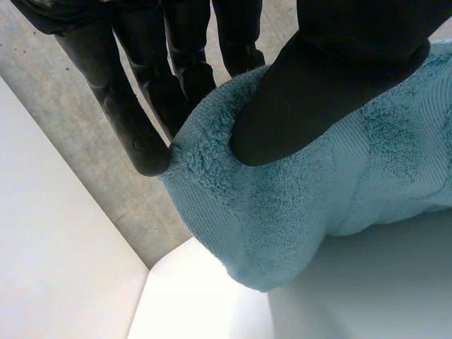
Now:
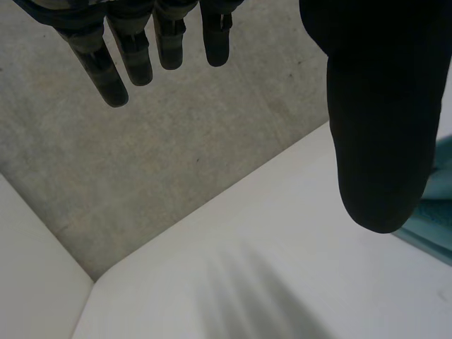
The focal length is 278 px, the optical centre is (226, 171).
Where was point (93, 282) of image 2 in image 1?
[148, 269]
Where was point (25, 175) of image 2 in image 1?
[88, 166]
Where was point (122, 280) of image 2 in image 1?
[177, 267]
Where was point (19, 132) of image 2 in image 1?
[83, 126]
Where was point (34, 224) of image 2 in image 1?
[96, 211]
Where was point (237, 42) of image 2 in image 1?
[287, 30]
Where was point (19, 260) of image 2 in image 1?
[86, 243]
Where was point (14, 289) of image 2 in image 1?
[84, 268]
